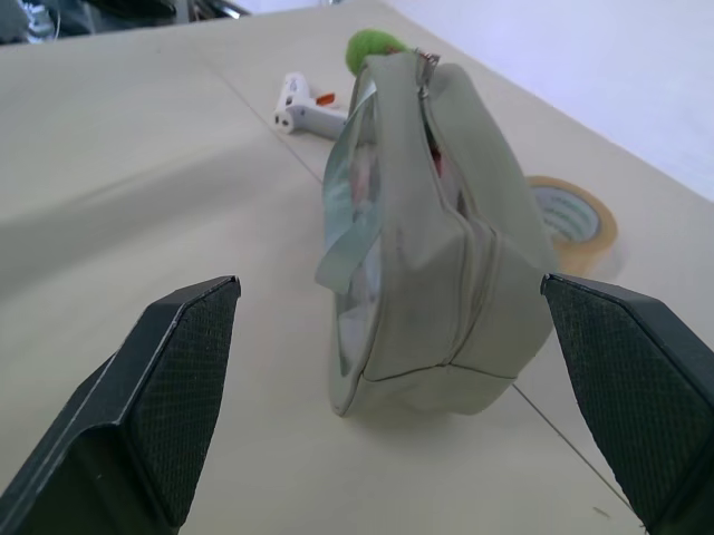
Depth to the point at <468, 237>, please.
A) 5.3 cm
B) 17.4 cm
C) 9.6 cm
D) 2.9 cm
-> B
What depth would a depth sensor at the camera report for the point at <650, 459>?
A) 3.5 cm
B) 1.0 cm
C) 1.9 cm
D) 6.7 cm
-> D
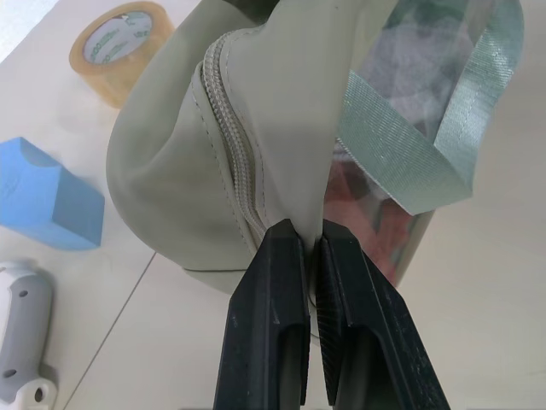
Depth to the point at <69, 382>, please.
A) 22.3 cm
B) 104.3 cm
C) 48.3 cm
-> A
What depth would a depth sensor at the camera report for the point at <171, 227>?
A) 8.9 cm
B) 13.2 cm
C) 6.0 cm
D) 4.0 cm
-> B
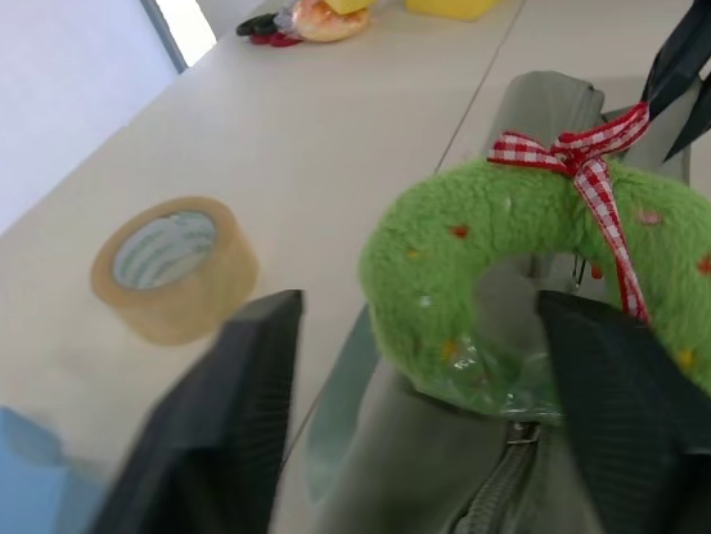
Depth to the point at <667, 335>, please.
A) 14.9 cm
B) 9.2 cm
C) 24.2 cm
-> B
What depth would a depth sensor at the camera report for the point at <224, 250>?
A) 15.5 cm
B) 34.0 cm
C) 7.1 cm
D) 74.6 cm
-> B
